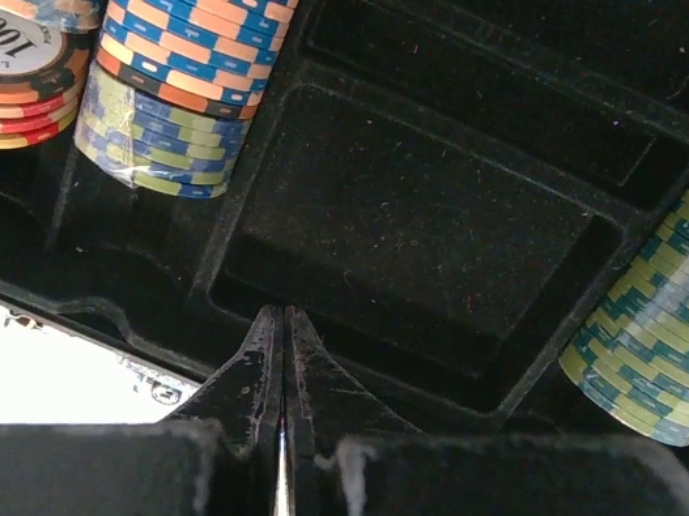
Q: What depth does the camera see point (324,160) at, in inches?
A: 6.3 in, roughly.
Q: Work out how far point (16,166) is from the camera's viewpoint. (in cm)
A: It's about 15.8 cm away.
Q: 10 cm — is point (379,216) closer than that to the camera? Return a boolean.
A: False
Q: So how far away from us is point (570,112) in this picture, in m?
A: The camera is 0.153 m from point (570,112).
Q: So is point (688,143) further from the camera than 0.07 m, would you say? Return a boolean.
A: True
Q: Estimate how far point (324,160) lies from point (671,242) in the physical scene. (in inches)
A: Around 3.6 in, point to point.
